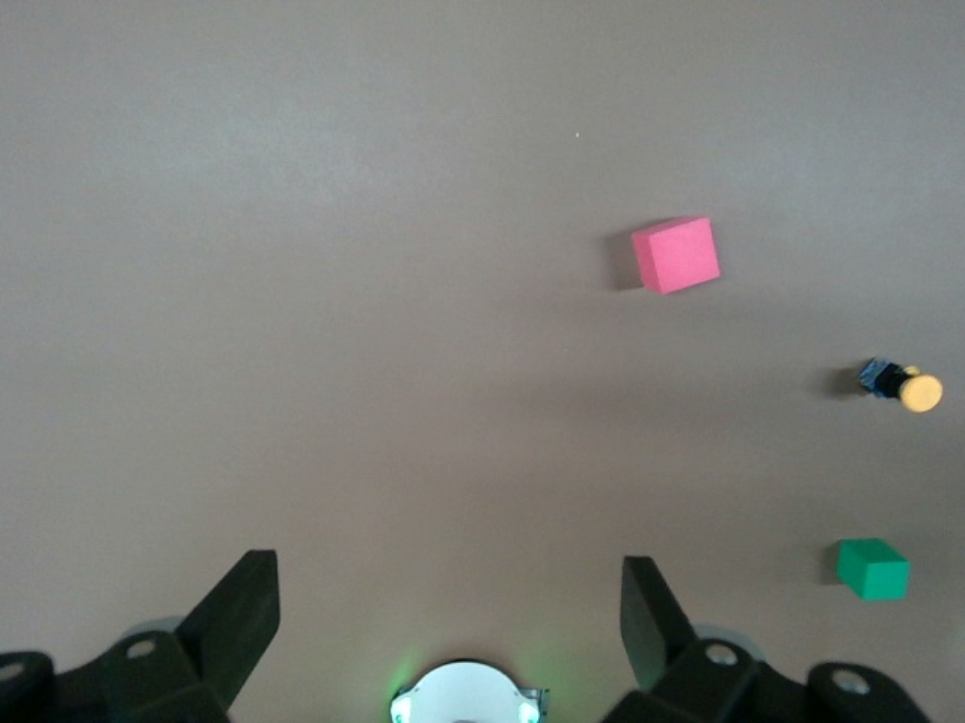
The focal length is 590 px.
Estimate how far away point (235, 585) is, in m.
0.130
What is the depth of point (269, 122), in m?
0.575
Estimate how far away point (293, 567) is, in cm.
69.8
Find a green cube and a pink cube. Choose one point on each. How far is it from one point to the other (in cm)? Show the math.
Green cube: pixel (872, 568), depth ≈ 66.1 cm
Pink cube: pixel (674, 252), depth ≈ 55.7 cm
Offset in the image plane ≈ 42.8 cm
Depth offset = 66.1 − 55.7 = 10.4 cm
Total distance = √(offset in the image plane² + depth offset²) = √(42.8² + 10.4²) = 44.0 cm
